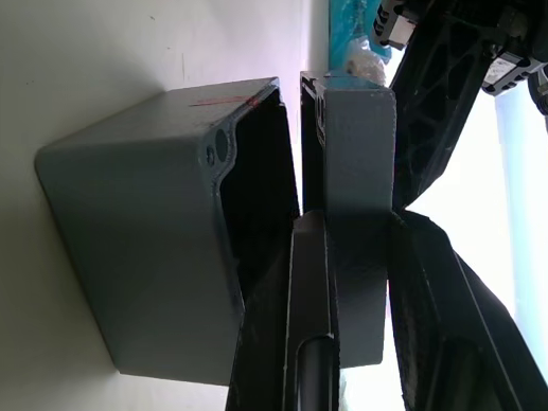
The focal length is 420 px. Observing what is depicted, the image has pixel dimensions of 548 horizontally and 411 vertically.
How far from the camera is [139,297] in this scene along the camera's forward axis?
99 millimetres

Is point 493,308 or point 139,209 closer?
point 493,308

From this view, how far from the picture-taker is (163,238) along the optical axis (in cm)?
9.1

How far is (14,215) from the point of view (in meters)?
0.09

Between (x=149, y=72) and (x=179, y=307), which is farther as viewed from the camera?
(x=149, y=72)

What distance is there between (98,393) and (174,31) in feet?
0.40

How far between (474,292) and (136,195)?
0.07 m

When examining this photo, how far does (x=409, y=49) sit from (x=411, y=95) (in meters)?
0.02

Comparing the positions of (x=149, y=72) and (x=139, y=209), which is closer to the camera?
(x=139, y=209)

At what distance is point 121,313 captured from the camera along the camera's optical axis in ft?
0.34

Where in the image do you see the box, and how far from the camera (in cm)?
(157, 220), 8.9 cm

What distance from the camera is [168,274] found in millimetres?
95

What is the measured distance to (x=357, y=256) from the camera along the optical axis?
95mm

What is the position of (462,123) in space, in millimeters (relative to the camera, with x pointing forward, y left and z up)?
(122, -58, 25)

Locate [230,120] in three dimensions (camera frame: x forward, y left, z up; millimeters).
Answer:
(90, 9, 19)

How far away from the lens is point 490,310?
0.213 ft

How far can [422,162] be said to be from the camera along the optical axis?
0.12 metres

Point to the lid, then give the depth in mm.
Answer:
(355,218), 92 mm

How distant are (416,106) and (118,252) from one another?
91mm
